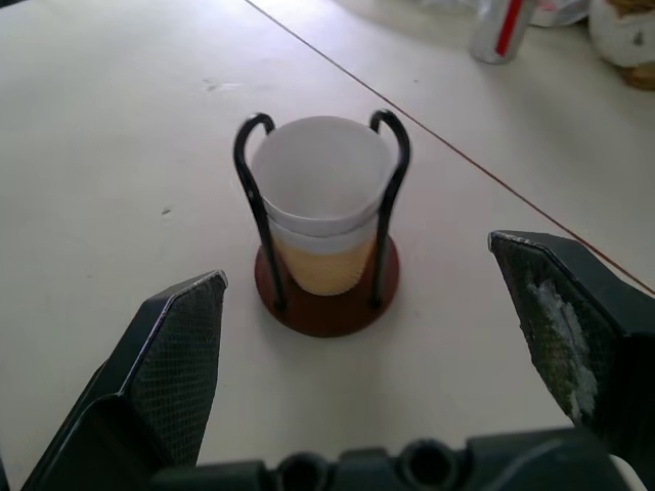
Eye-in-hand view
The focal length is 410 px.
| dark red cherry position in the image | no dark red cherry in this image |
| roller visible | no |
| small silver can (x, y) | (496, 30) |
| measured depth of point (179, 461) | 6.7 centimeters |
